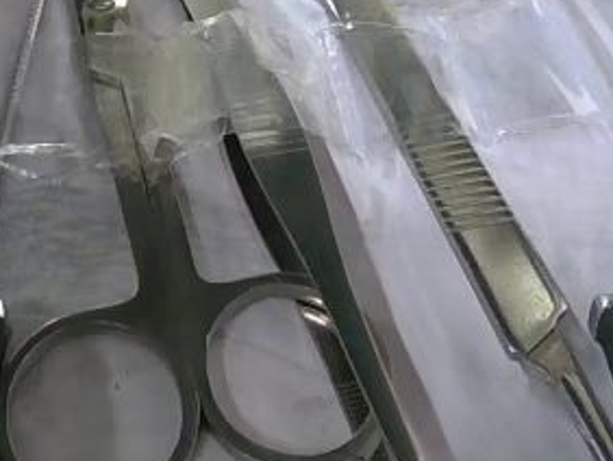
From the lens, pixel x=572, y=194 is about 12.0 cm away.
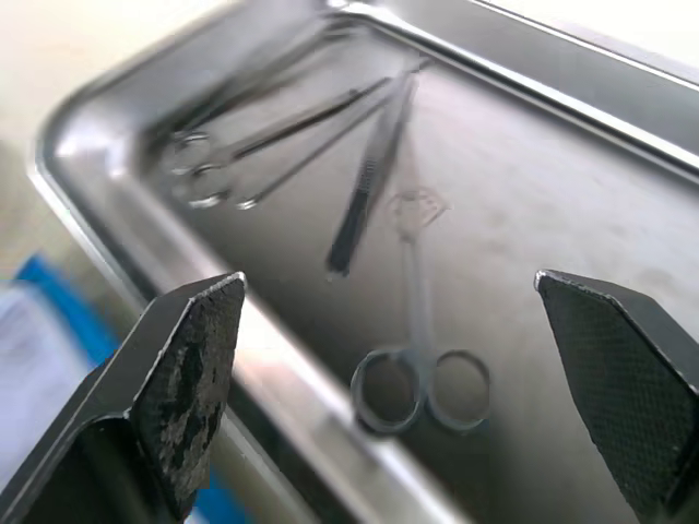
From the lens, pixel x=381, y=239 is about 16.5 cm away.
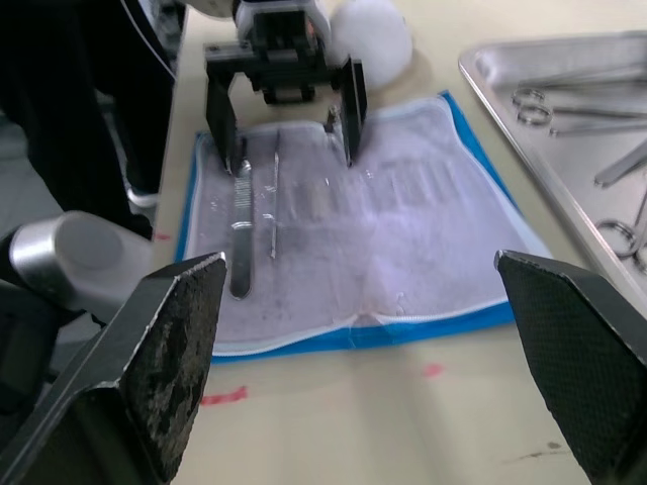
From the lens, pixel x=274, y=144 is about 25.7 cm away.
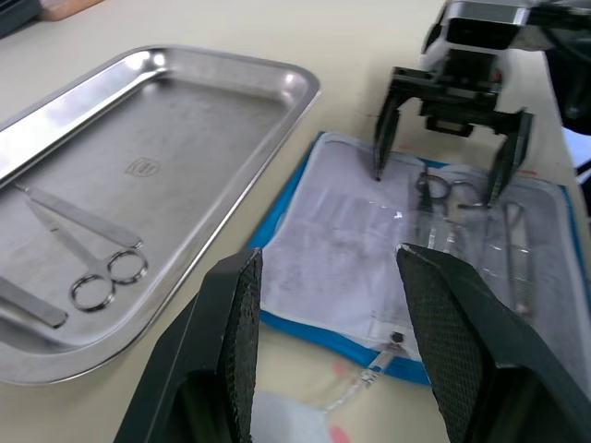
From the lens, pixel x=555, y=191 is about 24.0 cm away.
